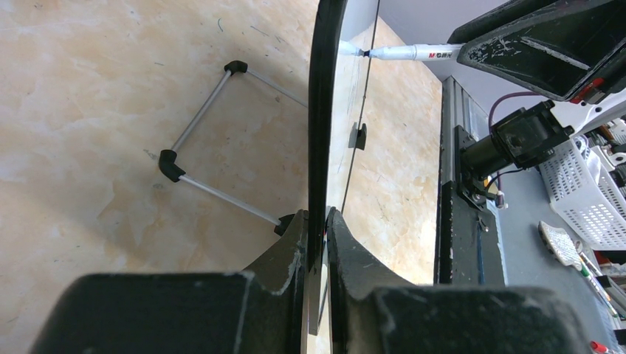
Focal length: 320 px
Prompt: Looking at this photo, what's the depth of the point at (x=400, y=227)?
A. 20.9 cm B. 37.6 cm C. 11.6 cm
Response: B

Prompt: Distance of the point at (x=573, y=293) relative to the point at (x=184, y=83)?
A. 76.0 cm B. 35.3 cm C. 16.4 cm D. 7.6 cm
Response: A

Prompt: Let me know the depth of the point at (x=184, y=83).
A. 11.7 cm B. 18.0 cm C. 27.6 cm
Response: C

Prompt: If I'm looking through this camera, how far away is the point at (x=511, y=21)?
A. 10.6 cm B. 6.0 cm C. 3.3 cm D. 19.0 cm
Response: D

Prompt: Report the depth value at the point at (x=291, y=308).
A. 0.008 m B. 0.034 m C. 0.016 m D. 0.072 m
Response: D

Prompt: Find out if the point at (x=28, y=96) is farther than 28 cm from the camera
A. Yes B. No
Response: B

